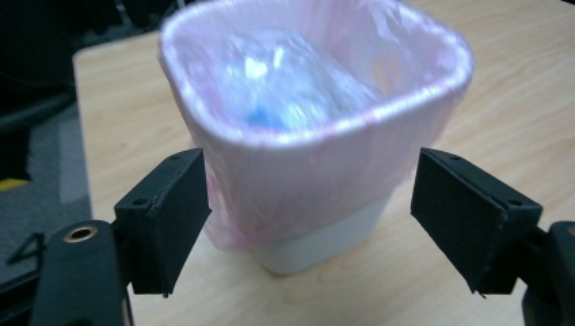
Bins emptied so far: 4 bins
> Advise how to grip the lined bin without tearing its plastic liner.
Grip the bin gently by its rim, closing the fingers slowly so they don't snag or pull the thin plastic.
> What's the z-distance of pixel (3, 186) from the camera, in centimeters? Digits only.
107.0
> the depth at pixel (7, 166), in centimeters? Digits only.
111.0
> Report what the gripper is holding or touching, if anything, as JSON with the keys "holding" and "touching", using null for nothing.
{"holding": null, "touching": null}
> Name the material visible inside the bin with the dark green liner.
The bin's liner is pale pink rather than dark green, and there is crumpled clear plastic inside it.
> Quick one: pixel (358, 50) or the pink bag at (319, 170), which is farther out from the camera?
pixel (358, 50)
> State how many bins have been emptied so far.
So far, 4 bins have been emptied.
